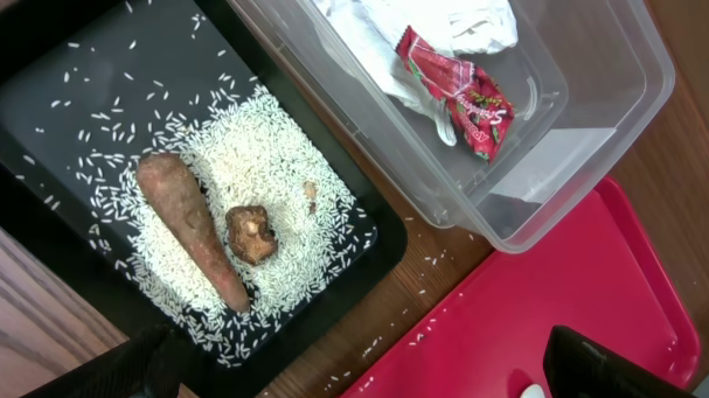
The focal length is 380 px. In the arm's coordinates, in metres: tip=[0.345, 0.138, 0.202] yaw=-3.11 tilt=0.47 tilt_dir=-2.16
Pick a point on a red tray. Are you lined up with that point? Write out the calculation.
Red tray: at (588, 281)
Spot straight below the gripper: (286, 234)
Offset right in the image ≈ 0.309 m
Offset up in the image ≈ -0.061 m
Image right, in the arm's axes = (cos(yaw), sin(yaw)) = (cos(-3.11), sin(-3.11)) = (-1.000, -0.032)
Image up, in the arm's axes = (-sin(yaw), cos(yaw)) = (0.032, -1.000)
Move = offset right × image right + offset up × image up = 0.309 × (-1.000, -0.032) + (-0.061) × (0.032, -1.000) = (-0.311, 0.051) m
Target = tip + move = (0.345, 0.138) + (-0.311, 0.051) = (0.034, 0.189) m
Distance to move = √((-0.311)² + 0.051²) = 0.315 m
Lined up (within 0.02 m)? 0.315 ≥ 0.02, so no
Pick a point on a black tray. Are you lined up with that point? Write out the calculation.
Black tray: at (34, 27)
Spot straight below the gripper: (286, 234)
Offset right in the image ≈ -0.147 m
Offset up in the image ≈ 0.130 m
Image right, in the arm's axes = (cos(yaw), sin(yaw)) = (cos(-3.11), sin(-3.11)) = (-1.000, -0.032)
Image up, in the arm's axes = (-sin(yaw), cos(yaw)) = (0.032, -1.000)
Move = offset right × image right + offset up × image up = -0.147 × (-1.000, -0.032) + 0.130 × (0.032, -1.000) = (0.151, -0.125) m
Target = tip + move = (0.345, 0.138) + (0.151, -0.125) = (0.496, 0.013) m
Distance to move = √(0.151² + (-0.125)²) = 0.196 m
Lined up (within 0.02 m)? 0.196 ≥ 0.02, so no
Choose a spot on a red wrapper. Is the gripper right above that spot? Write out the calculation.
Red wrapper: at (454, 81)
Spot straight below the gripper: (286, 234)
Offset right in the image ≈ 0.128 m
Offset up in the image ≈ 0.120 m
Image right, in the arm's axes = (cos(yaw), sin(yaw)) = (cos(-3.11), sin(-3.11)) = (-1.000, -0.032)
Image up, in the arm's axes = (-sin(yaw), cos(yaw)) = (0.032, -1.000)
Move = offset right × image right + offset up × image up = 0.128 × (-1.000, -0.032) + 0.120 × (0.032, -1.000) = (-0.124, -0.124) m
Target = tip + move = (0.345, 0.138) + (-0.124, -0.124) = (0.221, 0.014) m
Distance to move = √((-0.124)² + (-0.124)²) = 0.175 m
Lined up (within 0.02 m)? 0.175 ≥ 0.02, so no
